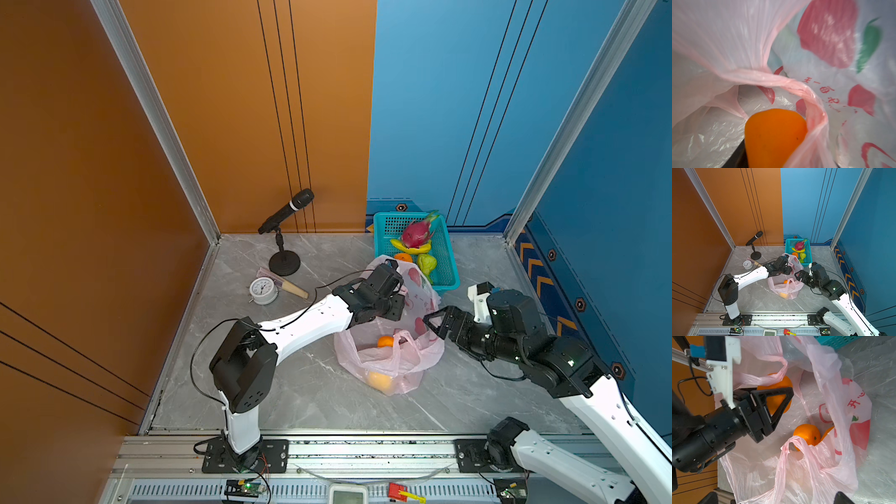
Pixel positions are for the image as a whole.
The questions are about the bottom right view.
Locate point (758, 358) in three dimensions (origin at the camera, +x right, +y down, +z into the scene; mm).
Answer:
(-43, -95, 212)

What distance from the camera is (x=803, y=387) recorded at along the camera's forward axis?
38.8cm

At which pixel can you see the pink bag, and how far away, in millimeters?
(794,482), 224 millimeters

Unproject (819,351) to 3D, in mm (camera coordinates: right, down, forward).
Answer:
(42, -77, 161)

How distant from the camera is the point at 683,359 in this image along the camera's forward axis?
0.712 meters

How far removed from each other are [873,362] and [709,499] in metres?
0.359

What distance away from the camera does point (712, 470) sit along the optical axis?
717 millimetres

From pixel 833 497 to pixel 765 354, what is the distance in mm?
230

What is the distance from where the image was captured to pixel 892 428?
0.258m

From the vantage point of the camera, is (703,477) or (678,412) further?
(703,477)

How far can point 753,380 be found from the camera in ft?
0.667

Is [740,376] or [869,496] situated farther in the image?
[869,496]

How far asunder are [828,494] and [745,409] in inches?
6.49

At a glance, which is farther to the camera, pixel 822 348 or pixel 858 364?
pixel 858 364

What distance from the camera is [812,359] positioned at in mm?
158

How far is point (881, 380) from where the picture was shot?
0.908 ft

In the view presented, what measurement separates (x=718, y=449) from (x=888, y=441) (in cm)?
31.1

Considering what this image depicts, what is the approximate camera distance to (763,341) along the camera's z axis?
0.658ft
